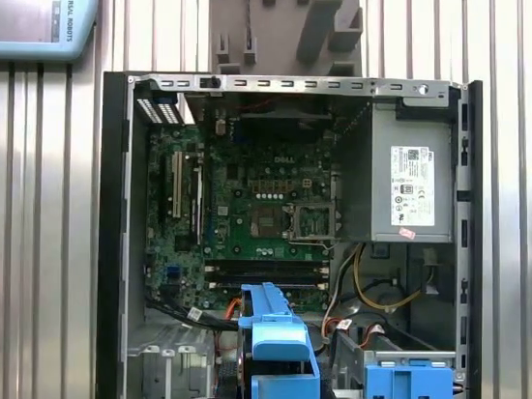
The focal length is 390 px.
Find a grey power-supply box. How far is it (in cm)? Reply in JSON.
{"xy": [397, 161], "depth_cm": 37.2}
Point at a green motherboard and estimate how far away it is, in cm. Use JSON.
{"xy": [242, 210], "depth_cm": 51.0}
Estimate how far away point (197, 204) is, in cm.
43.8
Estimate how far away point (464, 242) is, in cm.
36.1
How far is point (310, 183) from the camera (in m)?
0.50
